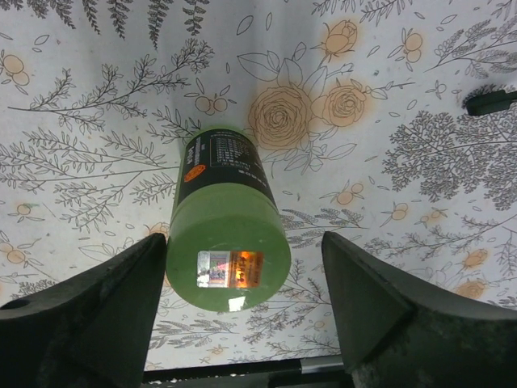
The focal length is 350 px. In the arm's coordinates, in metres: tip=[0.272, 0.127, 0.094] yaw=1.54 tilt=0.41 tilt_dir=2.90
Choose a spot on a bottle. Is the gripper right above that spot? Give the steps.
Bottle: pixel (227, 234)
Spot straight below the gripper: (243, 240)
Offset right in the image ≈ -0.006 m
Offset up in the image ≈ 0.014 m
Image right, in the arm's axes = (cos(yaw), sin(yaw)) = (cos(1.54), sin(1.54)) = (0.031, 1.000)
Image up, in the arm's axes = (-sin(yaw), cos(yaw)) = (-1.000, 0.031)
Move = offset right × image right + offset up × image up = -0.006 × (0.031, 1.000) + 0.014 × (-1.000, 0.031) = (-0.014, -0.006) m
New position = tip + move = (0.272, 0.127) + (-0.014, -0.006) = (0.258, 0.121) m
Length of the move = √((-0.014)² + (-0.006)²) = 0.015 m
Lined up (within 0.02 m)? 0.015 < 0.02, so yes
